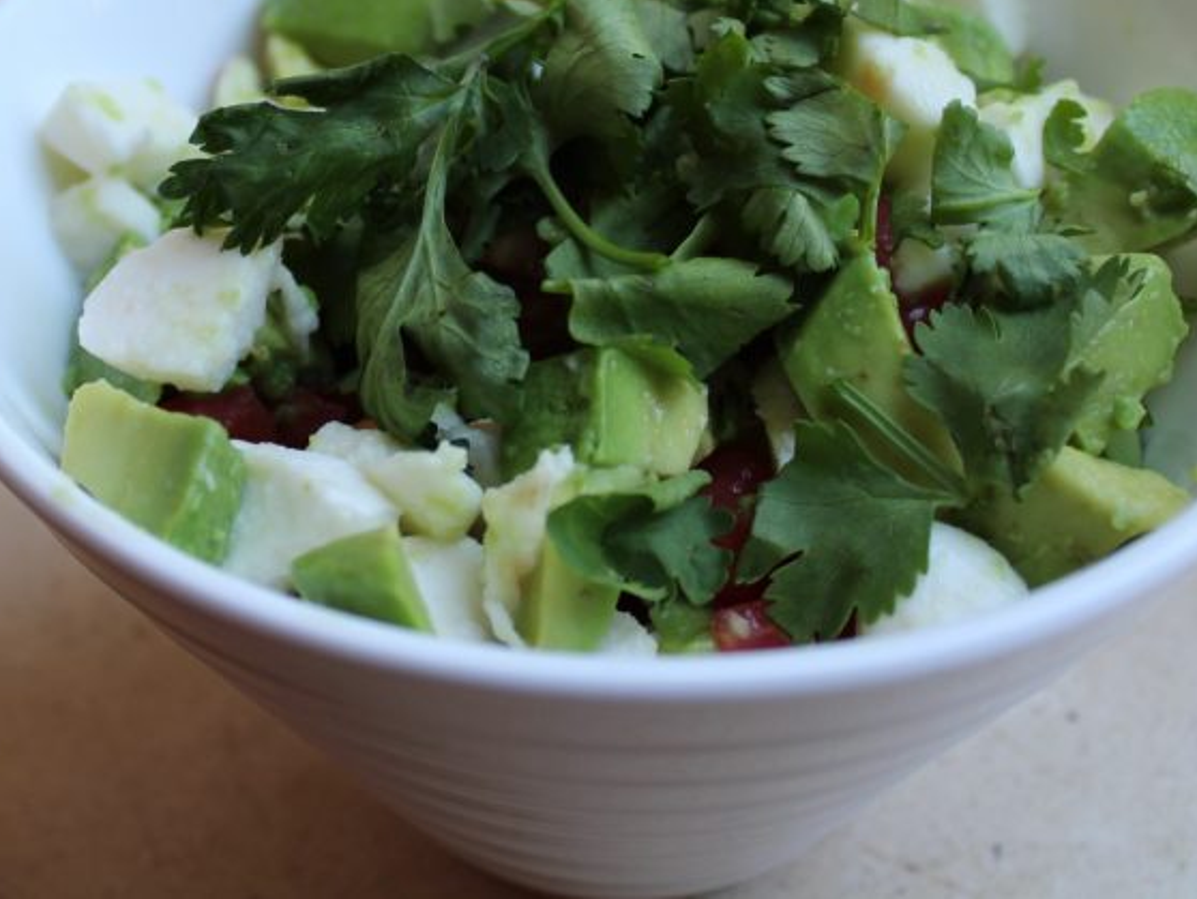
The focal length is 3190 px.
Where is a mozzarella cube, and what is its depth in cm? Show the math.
Location: (179, 310)
Edges: (80, 342), (275, 277)
Apparent size = √((275 - 80)² + (342 - 277)²) = 206 px
True size ≈ 2.2 cm
Depth = focal length × true size / apparent size = 3190 × 2.2 / 206 = 34.1 cm
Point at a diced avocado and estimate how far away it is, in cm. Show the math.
Location: (1075, 516)
Edges: (981, 535), (1183, 490)
Apparent size = √((1183 - 981)² + (535 - 490)²) = 207 px
True size ≈ 2.1 cm
Depth = focal length × true size / apparent size = 3190 × 2.1 / 207 = 32.4 cm
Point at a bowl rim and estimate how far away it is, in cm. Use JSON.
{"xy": [670, 679], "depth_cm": 28.4}
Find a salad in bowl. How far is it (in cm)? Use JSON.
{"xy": [646, 279], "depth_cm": 33.1}
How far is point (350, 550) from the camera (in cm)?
31.2
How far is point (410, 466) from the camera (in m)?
0.326
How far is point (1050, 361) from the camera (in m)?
0.323
